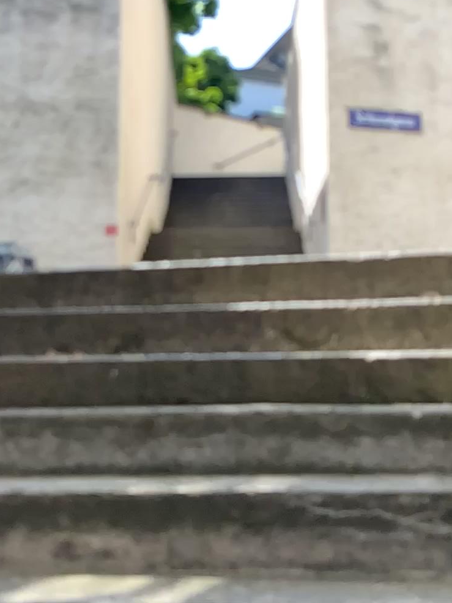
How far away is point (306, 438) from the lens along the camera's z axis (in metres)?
2.32

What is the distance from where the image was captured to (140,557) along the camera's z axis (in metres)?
1.99

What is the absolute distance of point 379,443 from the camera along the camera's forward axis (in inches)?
89.0

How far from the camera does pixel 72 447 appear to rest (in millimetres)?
2376

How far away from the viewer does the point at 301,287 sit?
302 centimetres

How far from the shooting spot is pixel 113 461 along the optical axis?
2.28 meters

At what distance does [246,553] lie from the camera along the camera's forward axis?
1.96 m

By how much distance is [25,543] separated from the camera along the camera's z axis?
2045 mm
